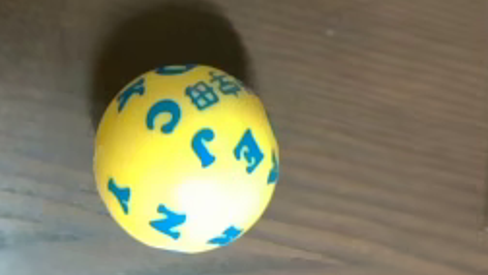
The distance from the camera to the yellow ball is 19.6 centimeters.
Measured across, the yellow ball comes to 6.1 centimeters.
